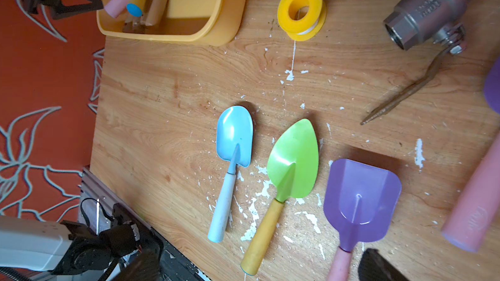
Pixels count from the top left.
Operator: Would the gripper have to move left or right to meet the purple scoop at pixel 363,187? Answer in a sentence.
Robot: In the photo, the purple scoop at pixel 363,187 is found to the right of the gripper.
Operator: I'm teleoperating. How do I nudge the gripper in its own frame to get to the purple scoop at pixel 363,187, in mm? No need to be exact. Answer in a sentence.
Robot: In the end effector's own frame, reaching the purple scoop at pixel 363,187 takes a move of 117 millimeters right, 64 millimeters down and 131 millimeters forward.
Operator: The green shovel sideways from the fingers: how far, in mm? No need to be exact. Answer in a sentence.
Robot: Seen from the wrist camera, the green shovel is offset from the fingertips by 46 millimeters right.
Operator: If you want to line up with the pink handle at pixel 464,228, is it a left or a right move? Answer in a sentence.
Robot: Compared with the jaws, the pink handle at pixel 464,228 is off to the right.
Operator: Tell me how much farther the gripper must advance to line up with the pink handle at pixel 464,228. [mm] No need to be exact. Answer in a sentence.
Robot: For the fingertips to be even with the pink handle at pixel 464,228, the arm must advance 68 millimeters.
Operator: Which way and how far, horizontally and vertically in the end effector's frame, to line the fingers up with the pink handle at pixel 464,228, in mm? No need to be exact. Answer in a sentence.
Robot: The in-plane displacement from the gripper axis to the pink handle at pixel 464,228 amounts to 172 millimeters right and 54 millimeters down.
